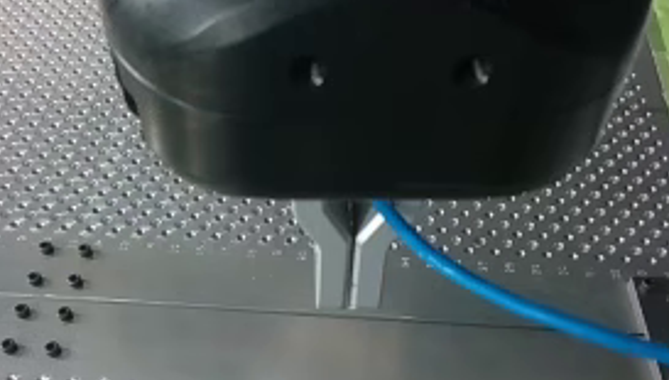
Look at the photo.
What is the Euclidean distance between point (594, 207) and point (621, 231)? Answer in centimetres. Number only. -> 3.1
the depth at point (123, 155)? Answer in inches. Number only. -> 25.4
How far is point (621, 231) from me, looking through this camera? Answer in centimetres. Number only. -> 61.3
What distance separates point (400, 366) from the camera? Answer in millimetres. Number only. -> 508
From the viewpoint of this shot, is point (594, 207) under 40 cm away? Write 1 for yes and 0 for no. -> 0
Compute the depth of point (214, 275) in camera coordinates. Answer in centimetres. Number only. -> 55.5
